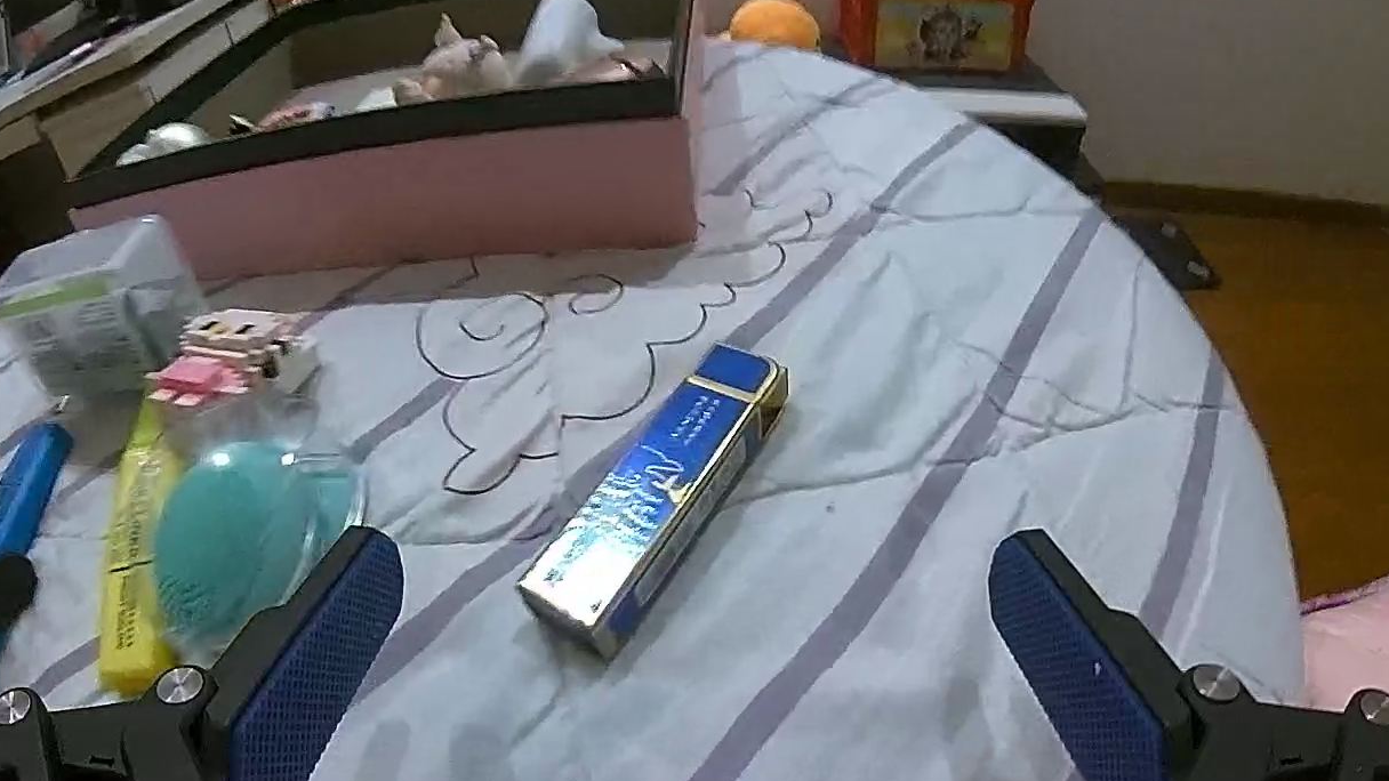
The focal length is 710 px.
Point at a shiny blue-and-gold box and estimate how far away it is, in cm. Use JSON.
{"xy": [660, 516], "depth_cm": 13.5}
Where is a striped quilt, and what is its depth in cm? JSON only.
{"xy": [819, 755], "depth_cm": 10.6}
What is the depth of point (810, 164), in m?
0.26
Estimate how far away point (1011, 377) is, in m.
0.17
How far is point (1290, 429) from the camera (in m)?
0.94
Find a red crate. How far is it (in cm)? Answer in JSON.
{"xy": [934, 17], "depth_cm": 103.2}
